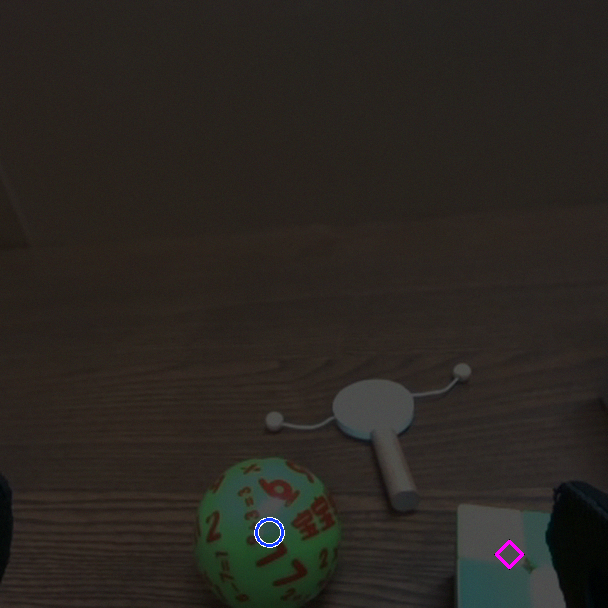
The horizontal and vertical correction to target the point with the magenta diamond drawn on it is 0.085 m right and 0.102 m down.
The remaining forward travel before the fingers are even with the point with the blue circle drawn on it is 0.084 m.
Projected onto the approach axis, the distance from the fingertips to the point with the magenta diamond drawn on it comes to 0.072 m.
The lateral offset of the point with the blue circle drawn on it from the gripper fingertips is 0.006 m left.
